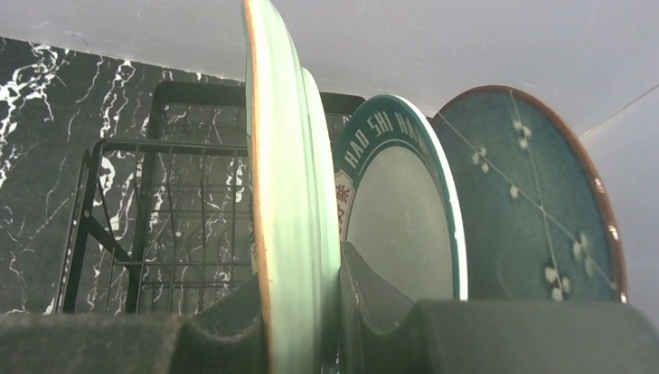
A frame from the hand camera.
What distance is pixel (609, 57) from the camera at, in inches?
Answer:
Approx. 21.2 inches
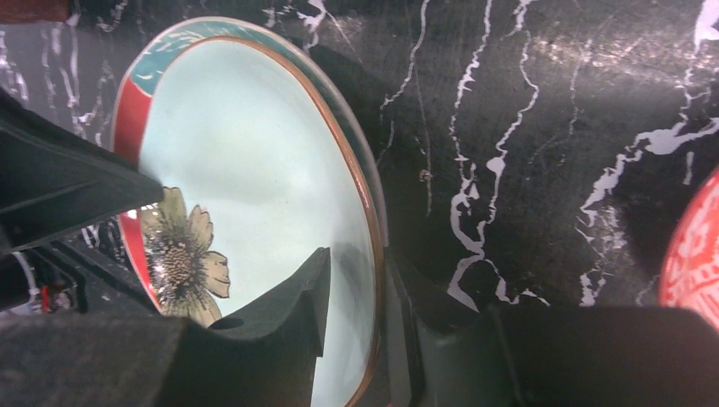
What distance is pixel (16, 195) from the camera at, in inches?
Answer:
Approx. 7.6 inches
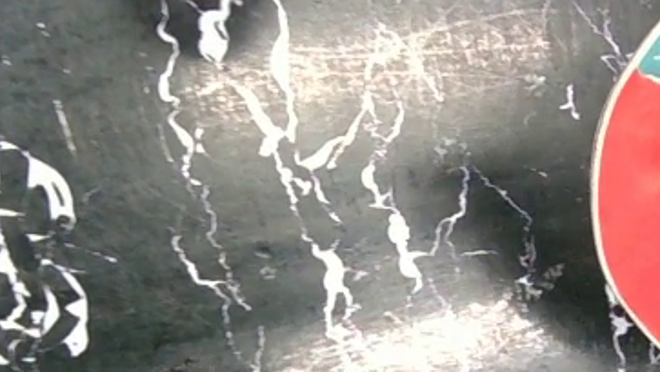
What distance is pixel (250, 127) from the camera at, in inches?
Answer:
Approx. 13.4 inches
